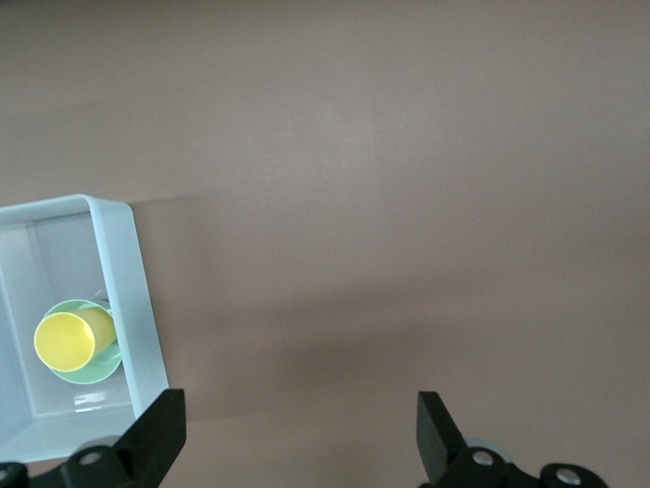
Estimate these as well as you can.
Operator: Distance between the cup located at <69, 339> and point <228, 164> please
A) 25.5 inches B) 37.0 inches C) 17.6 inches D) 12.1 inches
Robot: D
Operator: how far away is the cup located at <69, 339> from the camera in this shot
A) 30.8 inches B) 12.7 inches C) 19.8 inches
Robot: C
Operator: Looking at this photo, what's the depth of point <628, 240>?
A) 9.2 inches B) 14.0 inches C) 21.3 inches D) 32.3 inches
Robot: C
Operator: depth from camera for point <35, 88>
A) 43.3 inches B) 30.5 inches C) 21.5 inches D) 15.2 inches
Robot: C
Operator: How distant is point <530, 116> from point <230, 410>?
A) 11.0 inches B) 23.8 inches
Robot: B
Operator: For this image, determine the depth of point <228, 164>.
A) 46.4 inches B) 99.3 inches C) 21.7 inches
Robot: C
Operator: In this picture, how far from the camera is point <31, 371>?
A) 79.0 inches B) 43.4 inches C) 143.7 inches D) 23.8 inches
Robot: D
